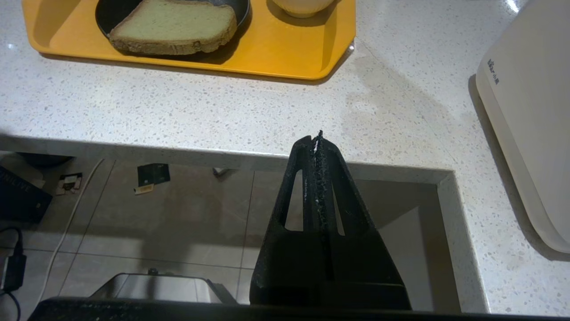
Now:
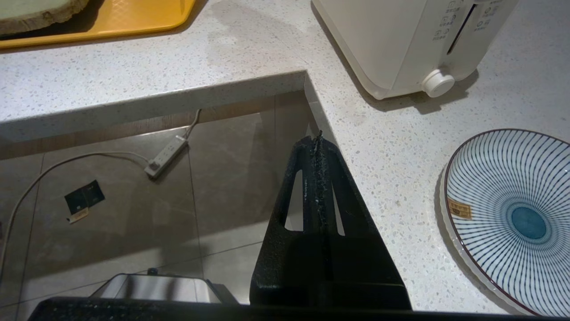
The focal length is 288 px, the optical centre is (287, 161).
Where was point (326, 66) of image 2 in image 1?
[479, 172]
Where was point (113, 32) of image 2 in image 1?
[250, 70]
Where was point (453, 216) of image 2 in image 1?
out of view
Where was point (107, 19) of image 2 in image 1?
[247, 53]
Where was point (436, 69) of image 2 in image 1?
out of view
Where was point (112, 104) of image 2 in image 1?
[233, 153]
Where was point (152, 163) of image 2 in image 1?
hidden
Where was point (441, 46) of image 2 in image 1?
out of view
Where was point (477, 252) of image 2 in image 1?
out of view
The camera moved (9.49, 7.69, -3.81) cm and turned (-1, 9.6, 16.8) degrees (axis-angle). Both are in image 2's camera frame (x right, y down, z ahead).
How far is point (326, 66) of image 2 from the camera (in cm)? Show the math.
In image 1: (479, 172)
Lens distortion: small
With the camera's turn undone = (479, 172) rotated by (1, -9.6, -16.8) degrees = (411, 122)
Shift in x = 411 - 326 = 85 px
Pixels from centre = 411 - 287 = 124 px
Depth = (focal length × move right - pixels from centre × move ahead) / shift = (288 × 9.49 - 124 × (-3.81)) / 85 = (2733.12 - (-472.44)) / 85 = 3205.56 / 85 = 37.7 cm
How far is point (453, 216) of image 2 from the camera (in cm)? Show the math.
In image 1: out of view, so can't triangulate
Estimated depth ≈ 26.7 cm
